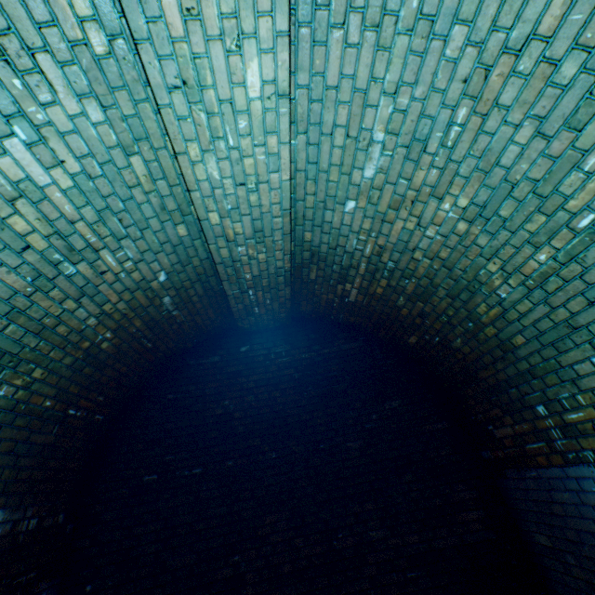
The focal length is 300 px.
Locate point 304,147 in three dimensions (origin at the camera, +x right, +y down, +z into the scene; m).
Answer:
(0.05, -1.16, 2.29)

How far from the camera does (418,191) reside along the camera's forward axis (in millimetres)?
2352

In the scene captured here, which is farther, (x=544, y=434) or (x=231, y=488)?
(x=231, y=488)

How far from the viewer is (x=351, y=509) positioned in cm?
345

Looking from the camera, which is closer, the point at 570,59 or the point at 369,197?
the point at 570,59

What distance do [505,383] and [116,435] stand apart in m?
4.33

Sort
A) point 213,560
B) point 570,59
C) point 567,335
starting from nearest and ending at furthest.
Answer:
point 570,59 < point 567,335 < point 213,560

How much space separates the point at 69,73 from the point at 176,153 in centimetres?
64

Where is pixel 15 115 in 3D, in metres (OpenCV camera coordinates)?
(-1.51, -0.97, 1.59)

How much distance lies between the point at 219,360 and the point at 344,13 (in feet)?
12.9

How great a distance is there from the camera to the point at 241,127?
1.99 meters

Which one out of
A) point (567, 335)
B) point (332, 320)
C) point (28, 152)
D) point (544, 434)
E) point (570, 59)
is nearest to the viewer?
point (570, 59)

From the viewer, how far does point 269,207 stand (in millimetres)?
2619

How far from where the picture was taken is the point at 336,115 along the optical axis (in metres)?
2.07

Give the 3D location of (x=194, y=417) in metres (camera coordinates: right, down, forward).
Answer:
(-1.34, 1.57, 3.88)

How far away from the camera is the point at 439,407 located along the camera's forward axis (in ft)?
12.5

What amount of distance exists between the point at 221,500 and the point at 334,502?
1314mm

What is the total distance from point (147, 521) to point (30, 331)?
241 centimetres

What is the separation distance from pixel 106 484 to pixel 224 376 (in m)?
1.72

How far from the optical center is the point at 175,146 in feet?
6.61

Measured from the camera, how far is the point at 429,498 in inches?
134

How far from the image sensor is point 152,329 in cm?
350
